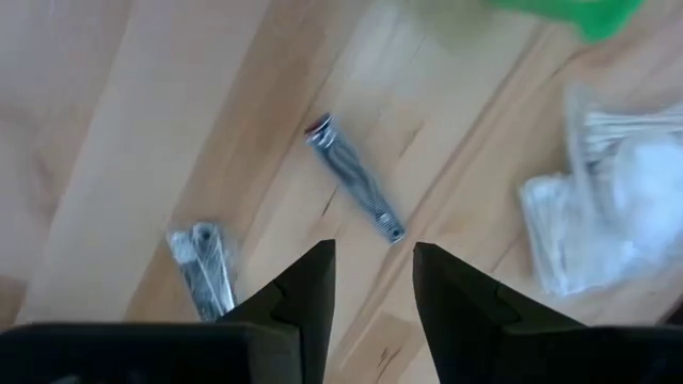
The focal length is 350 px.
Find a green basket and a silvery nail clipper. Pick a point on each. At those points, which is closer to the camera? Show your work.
Green basket: pixel (601, 16), depth ≈ 11.1 cm
Silvery nail clipper: pixel (333, 148), depth ≈ 16.6 cm
Depths: 11.1 < 16.6
Closer to the camera: green basket
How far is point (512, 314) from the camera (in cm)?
6.2
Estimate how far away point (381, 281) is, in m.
0.20
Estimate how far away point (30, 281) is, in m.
0.16
